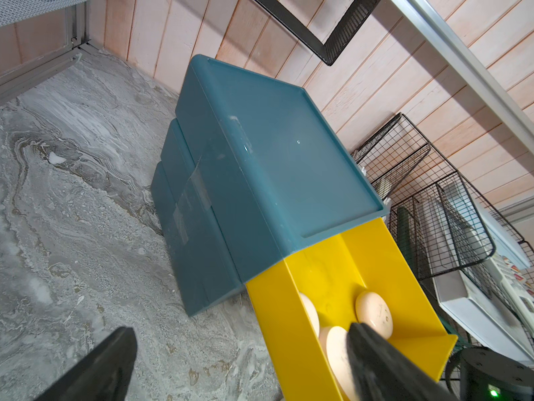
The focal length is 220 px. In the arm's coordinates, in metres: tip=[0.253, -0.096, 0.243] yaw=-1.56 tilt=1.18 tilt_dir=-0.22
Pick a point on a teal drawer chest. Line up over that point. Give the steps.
Teal drawer chest: at (273, 156)
Going straight down, the gripper lands at: (142, 368)
Gap right in the picture: about 0.037 m
Gap up in the picture: about 0.135 m
Picture right, in the arm's axes = (cos(yaw), sin(yaw)) = (cos(-1.56), sin(-1.56)) = (0.011, -1.000)
Picture up, in the arm's axes = (-sin(yaw), cos(yaw)) = (1.000, 0.011)
Move = gap right * picture right + gap up * picture up = 0.037 * (0.011, -1.000) + 0.135 * (1.000, 0.011) = (0.135, -0.036) m
Target = tip + move = (0.253, -0.096) + (0.135, -0.036) = (0.388, -0.132) m
Distance to move = sqrt(0.135^2 + (-0.036)^2) = 0.140 m
Lined up before moving (within 0.02 m)? 0.140 >= 0.02, so no
